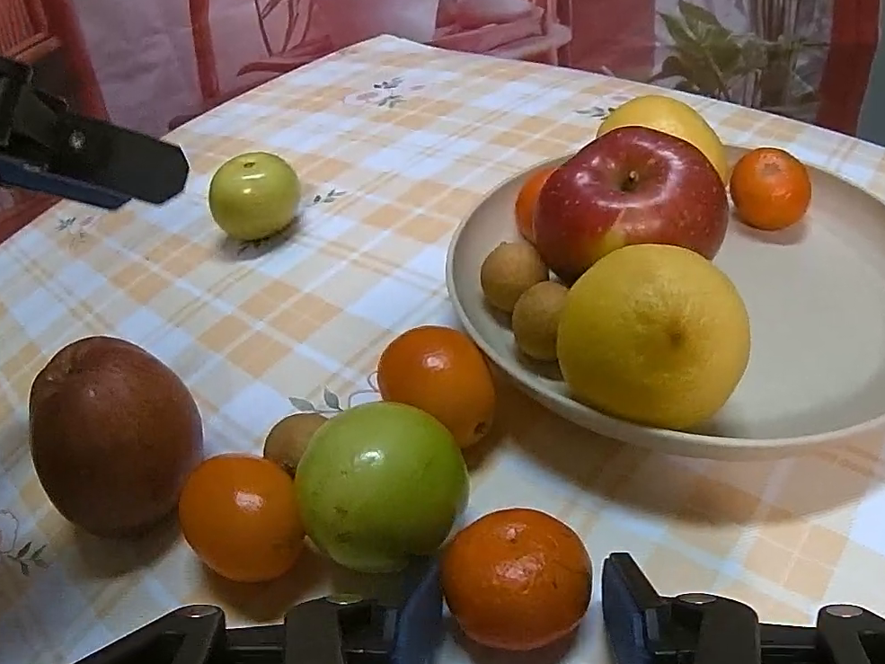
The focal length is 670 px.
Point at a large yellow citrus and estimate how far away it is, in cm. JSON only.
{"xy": [654, 337], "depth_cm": 16.9}
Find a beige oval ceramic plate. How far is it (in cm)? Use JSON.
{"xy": [868, 323], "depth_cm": 23.6}
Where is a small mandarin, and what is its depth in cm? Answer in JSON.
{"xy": [771, 189], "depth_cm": 26.8}
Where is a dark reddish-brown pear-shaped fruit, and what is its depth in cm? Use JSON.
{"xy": [115, 436], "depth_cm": 16.9}
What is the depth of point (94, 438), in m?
0.166
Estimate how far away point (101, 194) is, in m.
0.162
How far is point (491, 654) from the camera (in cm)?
16.6
